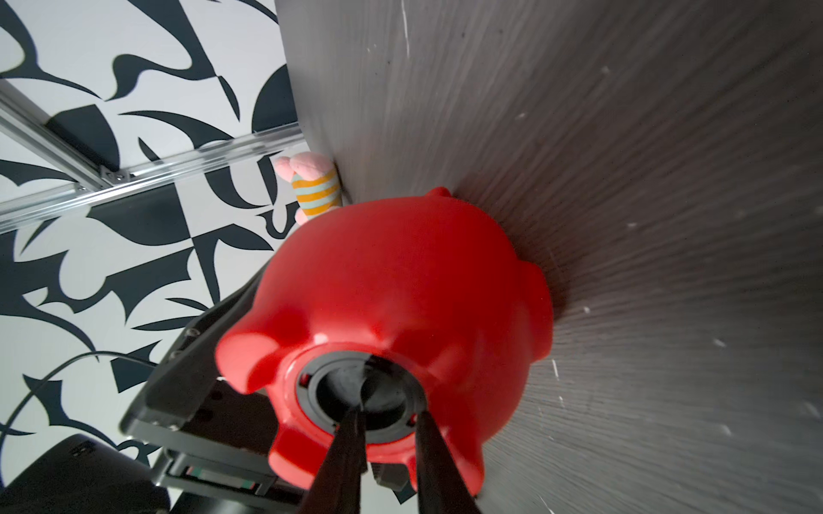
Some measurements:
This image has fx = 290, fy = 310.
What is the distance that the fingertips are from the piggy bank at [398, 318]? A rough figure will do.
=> Around 4 cm to the piggy bank at [398, 318].
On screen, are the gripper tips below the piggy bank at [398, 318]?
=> Yes.
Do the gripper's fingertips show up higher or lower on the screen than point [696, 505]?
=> In the photo, the gripper's fingertips appear higher than point [696, 505].
